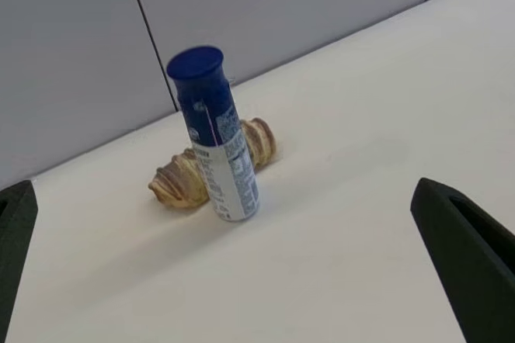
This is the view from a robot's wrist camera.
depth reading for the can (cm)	40.3
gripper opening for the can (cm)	4.5
